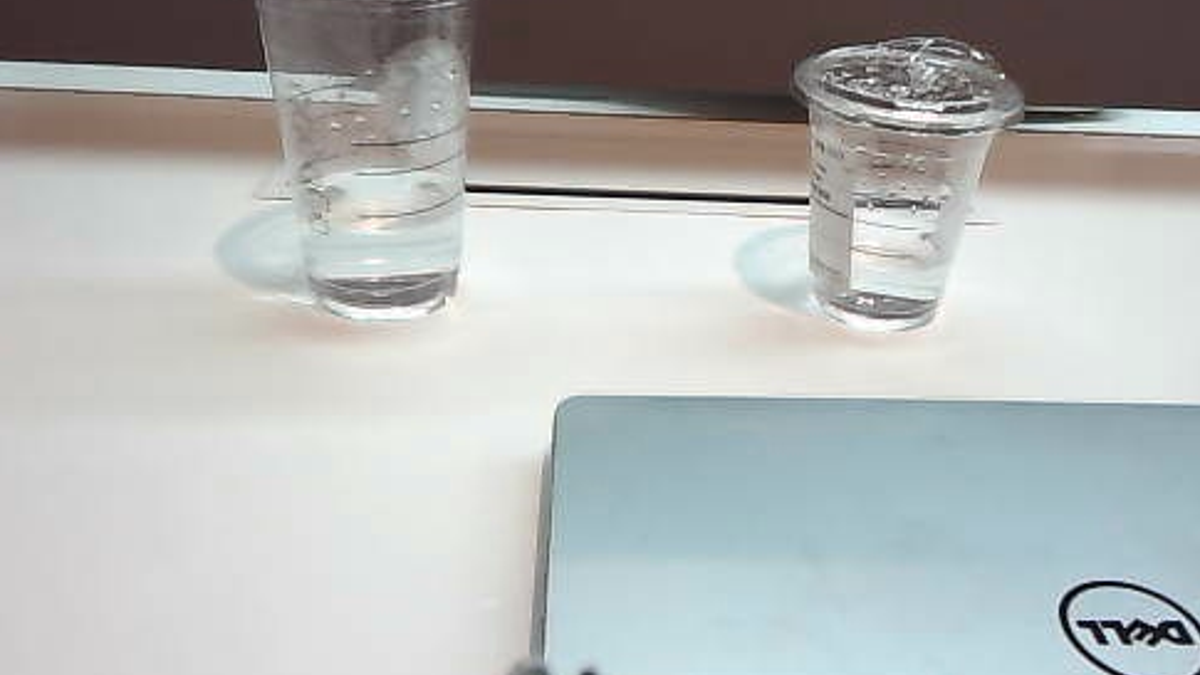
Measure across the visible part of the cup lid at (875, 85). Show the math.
True size ~ 9.5 cm
Endpoints: (792, 85), (1015, 85)
Apparent size = 1015 - 792 = 223 px
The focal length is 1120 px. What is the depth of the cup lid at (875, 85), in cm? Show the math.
Distance = focal length * true size / apparent size = 1120 * 9.5 / 223 = 47.7 cm
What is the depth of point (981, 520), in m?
0.356
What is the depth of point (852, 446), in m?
0.387
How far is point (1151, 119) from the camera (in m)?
0.778
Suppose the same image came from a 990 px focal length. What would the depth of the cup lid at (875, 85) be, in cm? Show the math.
Distance = focal length * true size / apparent size = 990 * 9.5 / 223 = 42.2 cm
